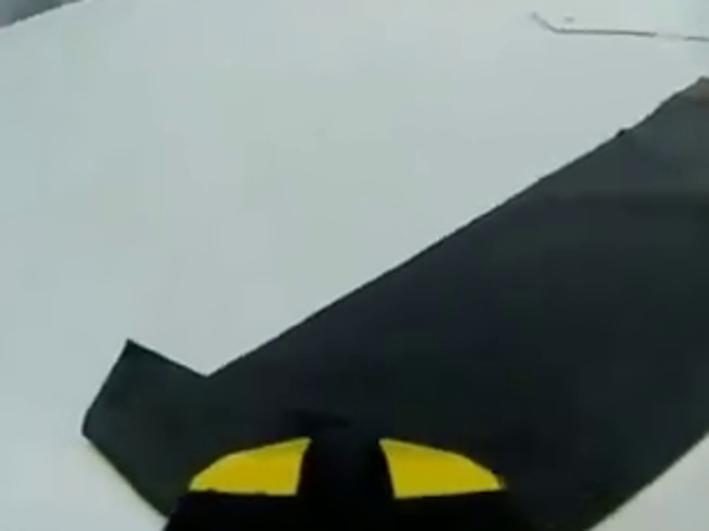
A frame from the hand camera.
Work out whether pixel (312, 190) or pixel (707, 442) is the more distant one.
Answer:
pixel (312, 190)
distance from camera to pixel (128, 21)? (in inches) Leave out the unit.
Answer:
21.7
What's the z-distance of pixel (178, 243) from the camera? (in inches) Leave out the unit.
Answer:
8.0
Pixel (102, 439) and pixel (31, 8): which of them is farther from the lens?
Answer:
pixel (31, 8)
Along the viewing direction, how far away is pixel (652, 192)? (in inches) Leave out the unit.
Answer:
8.0
